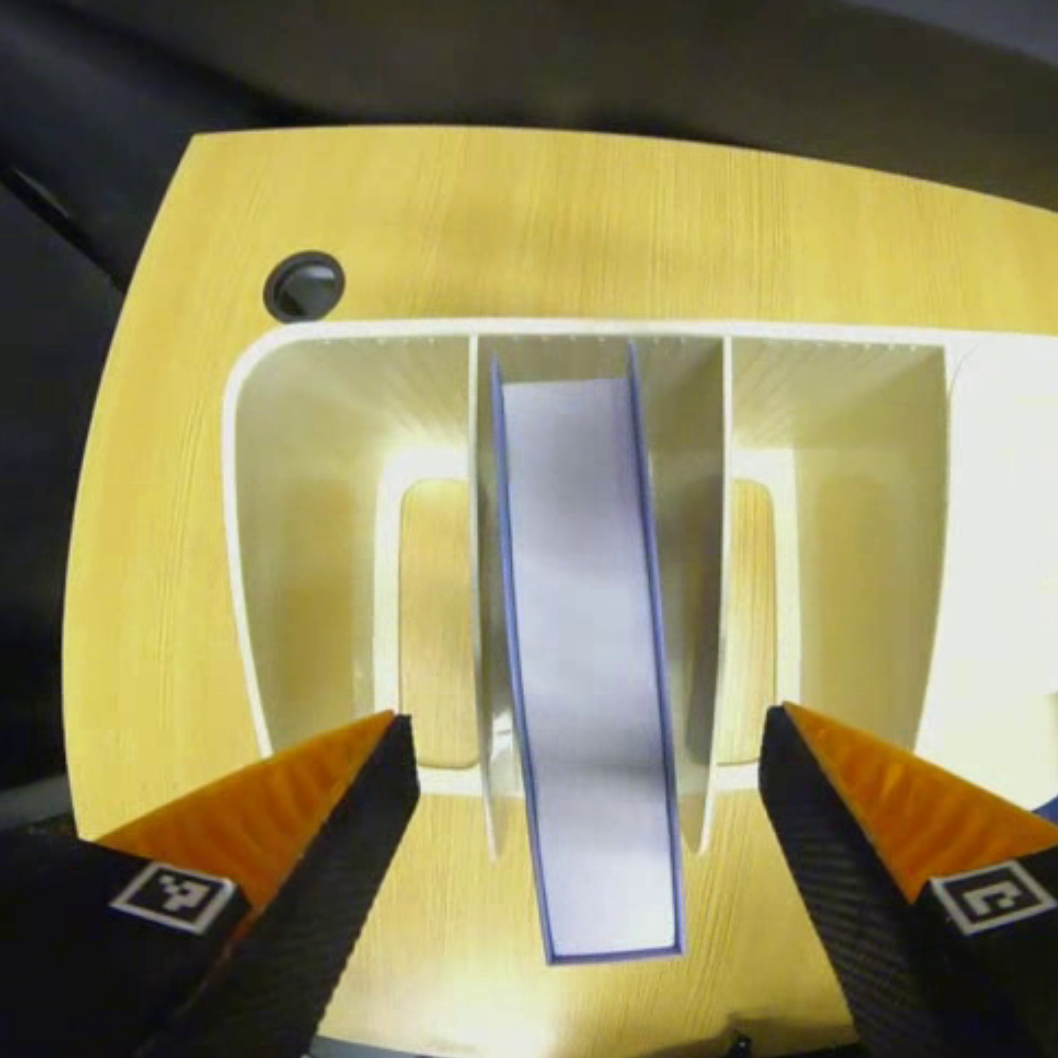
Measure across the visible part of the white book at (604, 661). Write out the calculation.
True span ≈ 3.3 cm
Opposite edges: (511, 670), (662, 657)
Span in pixels = √((662 - 511)² + (670 - 657)²) = 152 px
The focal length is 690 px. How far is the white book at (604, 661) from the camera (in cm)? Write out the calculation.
Distance from the camera = focal length · true span / span in pixels = 690 · 3.3 / 152 = 15.0 cm
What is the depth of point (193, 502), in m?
0.368
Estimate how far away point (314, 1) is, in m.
0.302
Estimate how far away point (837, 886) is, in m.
0.087
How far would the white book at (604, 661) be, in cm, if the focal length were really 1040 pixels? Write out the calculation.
Distance from the camera = focal length · true span / span in pixels = 1040 · 3.3 / 152 = 22.6 cm
